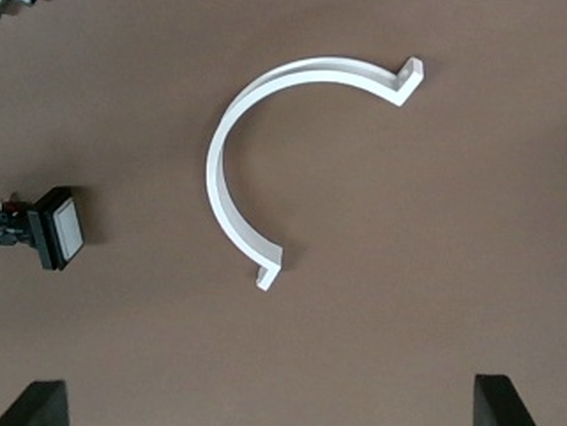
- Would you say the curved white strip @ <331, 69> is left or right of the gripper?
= right
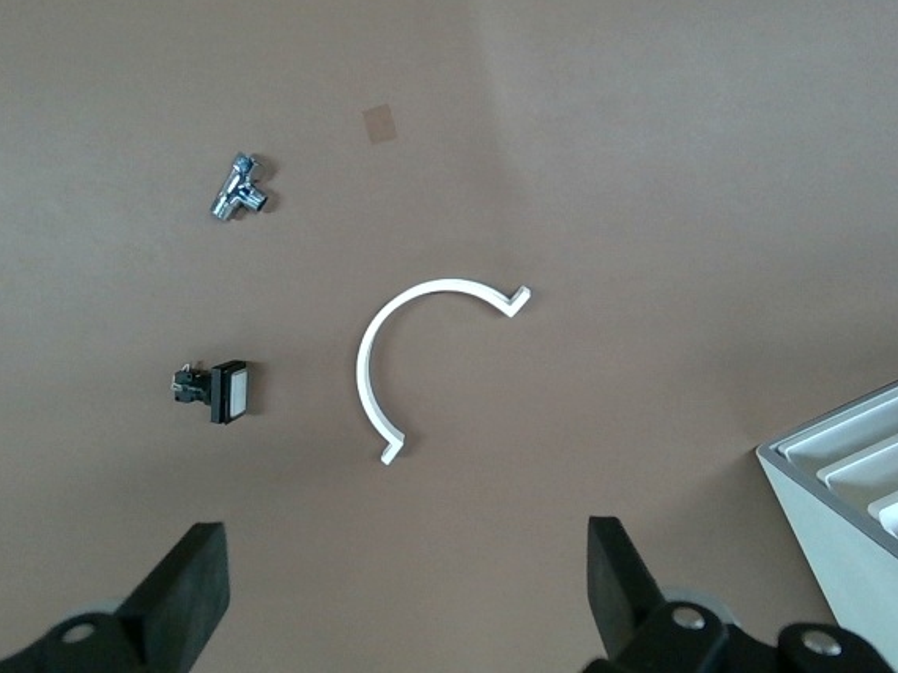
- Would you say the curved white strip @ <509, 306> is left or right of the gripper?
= right
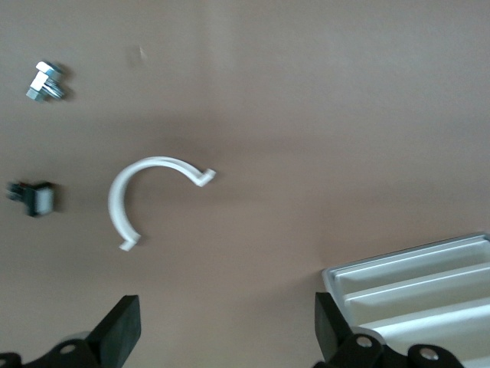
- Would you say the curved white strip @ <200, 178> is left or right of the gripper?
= left
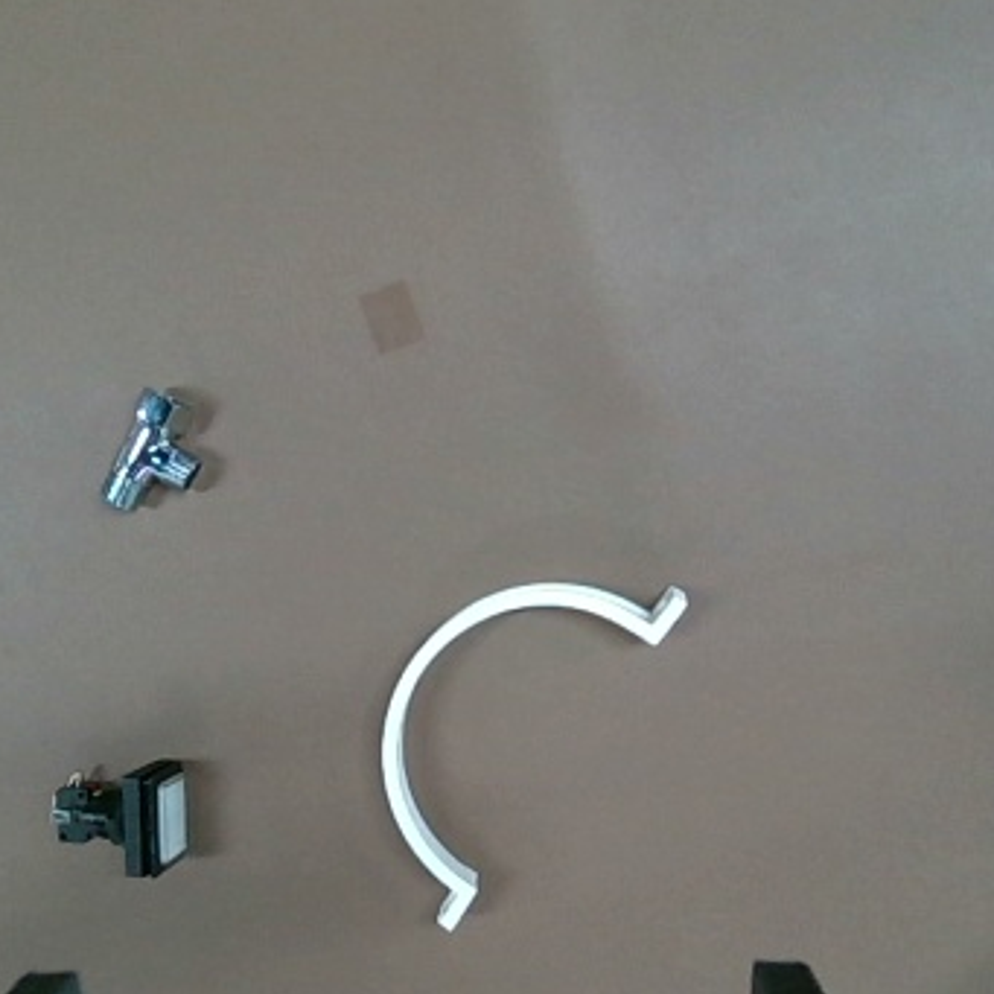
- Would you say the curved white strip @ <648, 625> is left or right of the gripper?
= right
